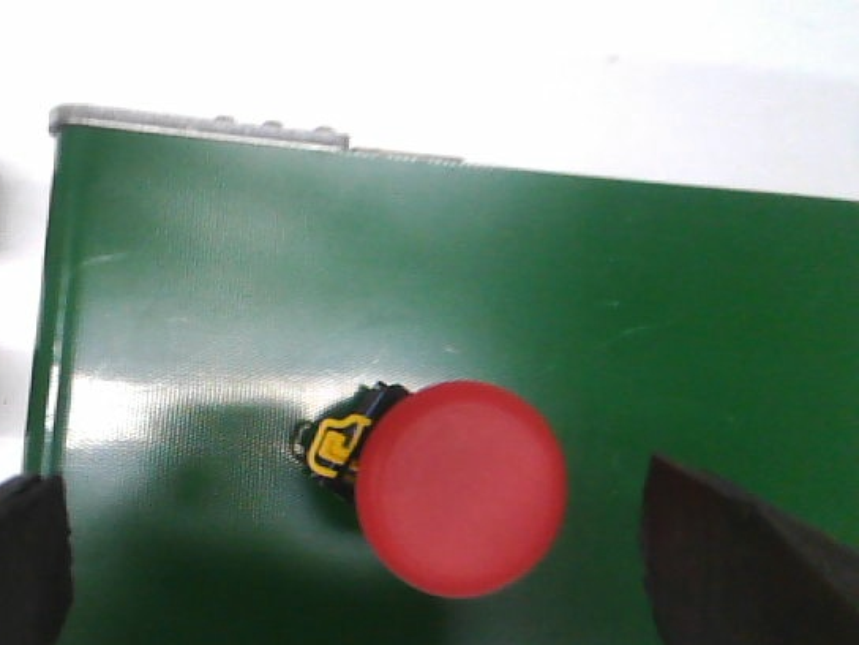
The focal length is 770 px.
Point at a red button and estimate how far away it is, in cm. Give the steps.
Position in the image: (460, 478)
Opposite edges: (461, 381), (461, 596)
Span in the image = 596 - 381 = 215 px
Physical span ≈ 4.0 cm
Distance from the camera = focal length × physical span / span in the image = 770 × 4.0 / 215 = 14.3 cm
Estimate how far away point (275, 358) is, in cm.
20.8
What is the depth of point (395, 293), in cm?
21.3
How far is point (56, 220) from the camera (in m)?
0.206
